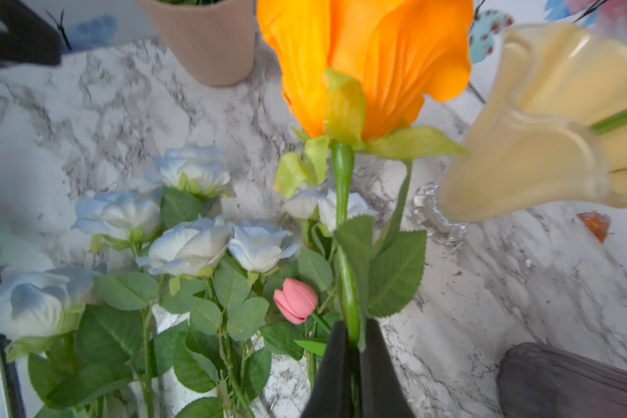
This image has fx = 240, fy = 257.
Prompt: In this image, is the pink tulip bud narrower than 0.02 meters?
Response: no

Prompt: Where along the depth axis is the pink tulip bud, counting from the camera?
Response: 0.224 meters

